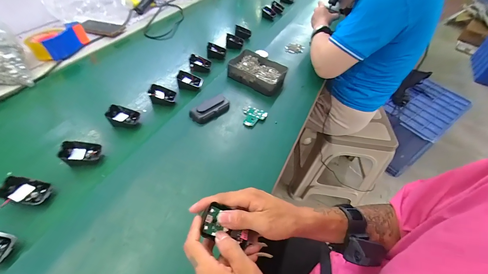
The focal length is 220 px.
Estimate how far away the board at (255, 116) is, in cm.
58.6
